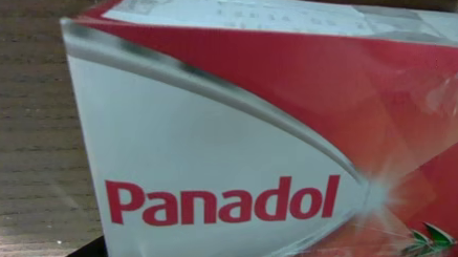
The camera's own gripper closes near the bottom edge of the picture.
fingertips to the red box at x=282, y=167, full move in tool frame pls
Looks like 2mm right, 42mm up and 24mm back.

